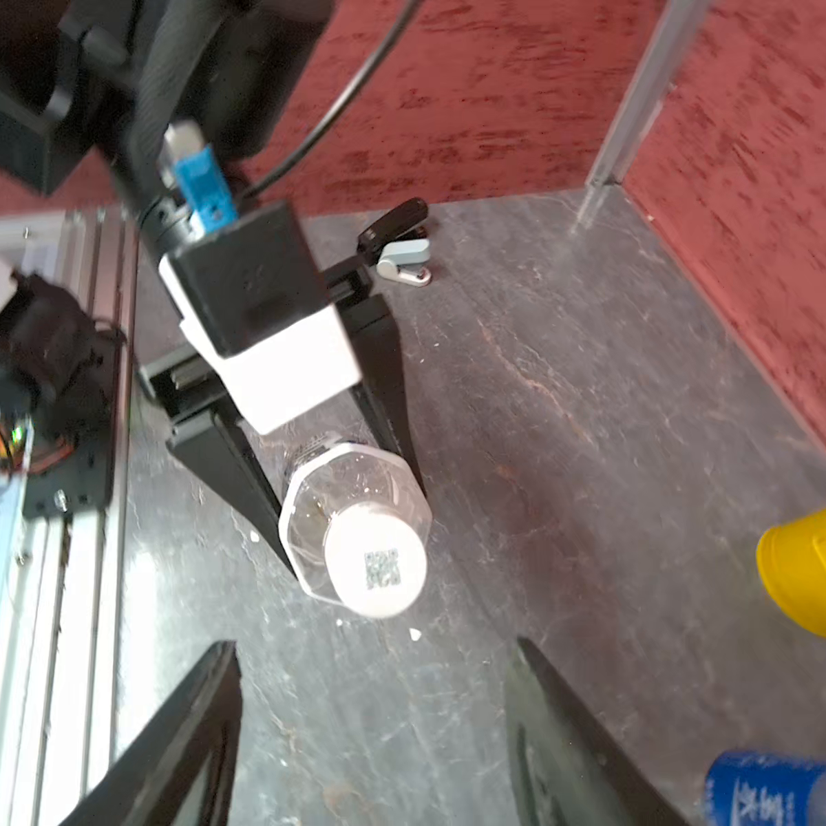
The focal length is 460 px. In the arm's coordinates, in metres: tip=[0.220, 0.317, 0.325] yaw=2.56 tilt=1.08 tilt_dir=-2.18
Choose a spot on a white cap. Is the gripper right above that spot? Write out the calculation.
White cap: at (376, 558)
Where the gripper would land: (346, 733)
Error right in the picture ≈ 0.004 m
Error up in the picture ≈ 0.031 m
Picture right, in the arm's axes = (cos(yaw), sin(yaw)) = (cos(2.56), sin(2.56)) = (-0.836, 0.549)
Picture up, in the arm's axes = (-sin(yaw), cos(yaw)) = (-0.549, -0.836)
Move = error right × picture right + error up × picture up = 0.004 × (-0.836, 0.549) + 0.031 × (-0.549, -0.836) = (-0.020, -0.024) m
New position = tip + move = (0.220, 0.317) + (-0.020, -0.024) = (0.200, 0.293) m
Length of the move = √((-0.020)² + (-0.024)²) = 0.031 m
Lined up (within 0.02 m)? 0.031 ≥ 0.02, so no
